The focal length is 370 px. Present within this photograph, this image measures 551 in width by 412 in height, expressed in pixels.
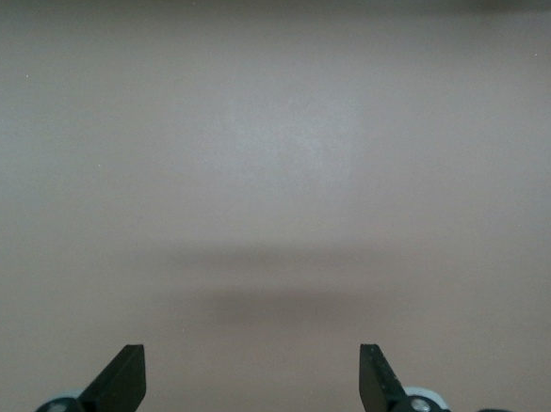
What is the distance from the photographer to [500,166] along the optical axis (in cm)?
54.6

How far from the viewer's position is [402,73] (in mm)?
541

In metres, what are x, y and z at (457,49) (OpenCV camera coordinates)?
(0.268, -0.231, 0.538)

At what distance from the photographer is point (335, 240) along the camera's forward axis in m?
0.555

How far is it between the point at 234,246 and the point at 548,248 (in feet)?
1.579

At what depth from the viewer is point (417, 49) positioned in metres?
0.538

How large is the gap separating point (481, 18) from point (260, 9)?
1.064 feet

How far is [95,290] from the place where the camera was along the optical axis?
0.565m

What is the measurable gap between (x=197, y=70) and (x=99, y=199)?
0.247 metres

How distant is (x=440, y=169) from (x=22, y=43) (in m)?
0.653

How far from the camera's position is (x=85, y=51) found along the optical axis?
545 millimetres

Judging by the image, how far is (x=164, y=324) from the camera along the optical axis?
566 millimetres

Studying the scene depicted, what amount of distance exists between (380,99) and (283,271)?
29.7 centimetres

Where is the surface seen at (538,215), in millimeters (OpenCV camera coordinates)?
(399, 15, 549)

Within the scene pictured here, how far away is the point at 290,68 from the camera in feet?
1.780

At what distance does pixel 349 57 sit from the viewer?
54.0 cm

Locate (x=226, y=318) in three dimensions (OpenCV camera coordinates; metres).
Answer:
(-0.076, 0.175, 0.564)

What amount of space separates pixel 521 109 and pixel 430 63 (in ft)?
0.498
